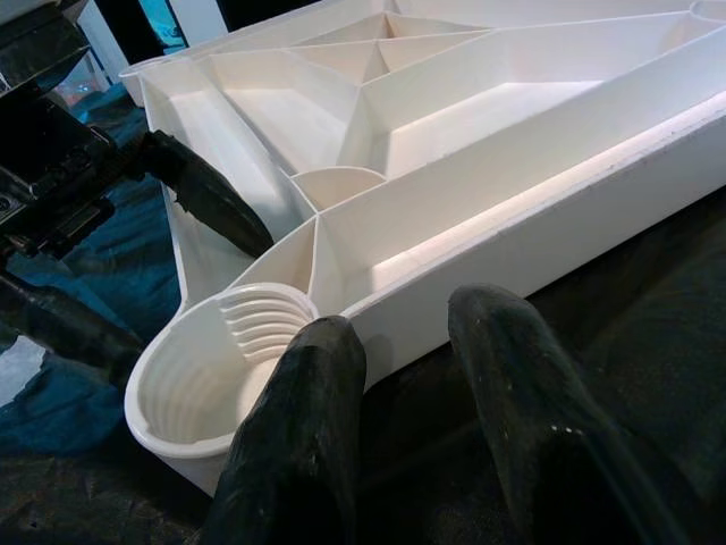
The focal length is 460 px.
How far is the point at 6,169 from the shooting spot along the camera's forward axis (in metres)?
0.149

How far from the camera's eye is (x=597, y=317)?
129mm

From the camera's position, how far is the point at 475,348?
0.076 m

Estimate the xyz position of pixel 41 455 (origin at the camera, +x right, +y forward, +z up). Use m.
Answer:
(-0.105, 0.148, -0.061)

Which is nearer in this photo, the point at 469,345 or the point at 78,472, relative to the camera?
the point at 469,345

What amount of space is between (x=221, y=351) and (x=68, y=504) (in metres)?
0.062

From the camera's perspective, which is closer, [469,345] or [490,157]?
[469,345]

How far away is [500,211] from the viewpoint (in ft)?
0.499

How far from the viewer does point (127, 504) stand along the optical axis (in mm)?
125

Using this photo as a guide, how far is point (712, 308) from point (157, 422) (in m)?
0.144

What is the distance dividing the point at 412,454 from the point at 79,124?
0.160 meters

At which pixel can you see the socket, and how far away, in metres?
[210, 369], 0.126 metres

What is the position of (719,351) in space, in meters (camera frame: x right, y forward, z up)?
(0.089, 0.113, -0.021)

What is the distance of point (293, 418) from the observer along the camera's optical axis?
0.207 feet

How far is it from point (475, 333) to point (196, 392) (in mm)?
81

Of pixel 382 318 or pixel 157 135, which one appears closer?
pixel 382 318

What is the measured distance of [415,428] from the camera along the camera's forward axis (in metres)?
0.116

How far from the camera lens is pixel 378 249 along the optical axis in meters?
0.153
